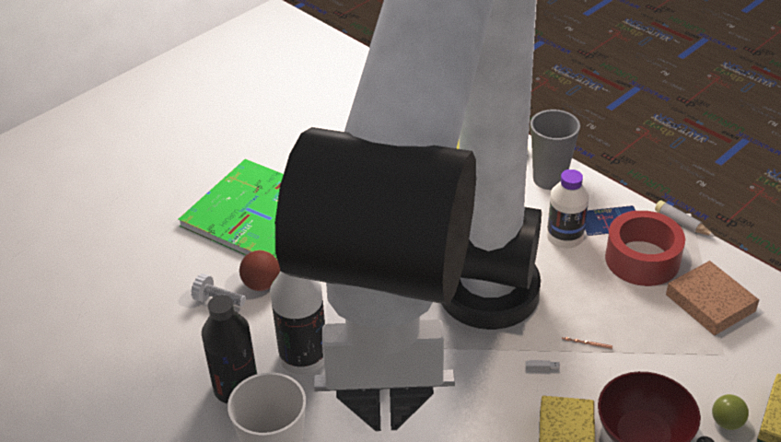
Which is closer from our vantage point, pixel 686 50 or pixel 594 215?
pixel 594 215

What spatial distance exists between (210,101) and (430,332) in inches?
43.67

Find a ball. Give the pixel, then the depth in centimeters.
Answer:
(259, 270), 145.0 centimeters

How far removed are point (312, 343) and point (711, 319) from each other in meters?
0.524

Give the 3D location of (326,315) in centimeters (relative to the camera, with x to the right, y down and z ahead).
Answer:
(-8.7, 12.9, 145.2)

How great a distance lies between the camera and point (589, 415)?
127.9cm

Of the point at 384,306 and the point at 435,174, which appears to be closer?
the point at 435,174

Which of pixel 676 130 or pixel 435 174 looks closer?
pixel 435 174

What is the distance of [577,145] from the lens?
309.1 centimetres

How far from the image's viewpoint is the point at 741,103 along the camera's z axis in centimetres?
322.1

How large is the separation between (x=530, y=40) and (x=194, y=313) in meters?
0.626

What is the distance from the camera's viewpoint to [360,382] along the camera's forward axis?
0.829 meters

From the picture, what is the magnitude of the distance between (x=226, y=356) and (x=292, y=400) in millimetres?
98

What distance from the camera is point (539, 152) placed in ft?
5.207

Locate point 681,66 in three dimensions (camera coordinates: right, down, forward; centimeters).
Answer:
(92.1, -48.9, 337.2)

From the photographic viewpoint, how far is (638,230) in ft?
5.020

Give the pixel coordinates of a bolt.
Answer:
[208,290]

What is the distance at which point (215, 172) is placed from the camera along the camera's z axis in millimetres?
1683

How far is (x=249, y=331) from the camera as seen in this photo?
1290 millimetres
